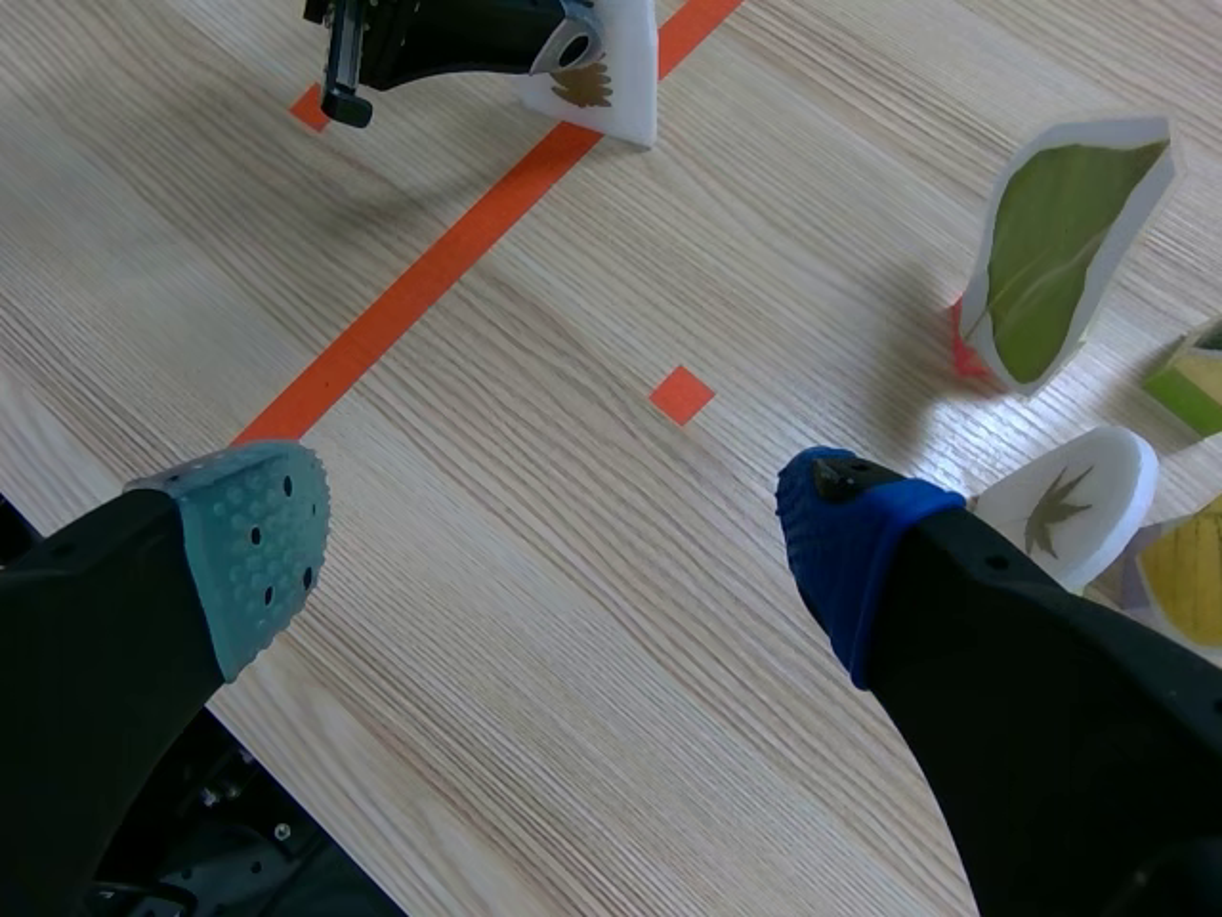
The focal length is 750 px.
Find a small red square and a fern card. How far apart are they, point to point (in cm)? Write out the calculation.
Small red square: pixel (680, 396), depth ≈ 31.5 cm
Fern card: pixel (1075, 195), depth ≈ 22.6 cm
Offset across the image ≈ 12.7 cm
Depth offset = 31.5 − 22.6 = 8.9 cm
Distance = √(offset across the image² + depth offset²) = √(12.7² + 8.9²) = 15.5 cm
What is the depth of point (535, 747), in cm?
27.7
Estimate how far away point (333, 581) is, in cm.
29.2
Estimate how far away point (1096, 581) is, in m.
0.290
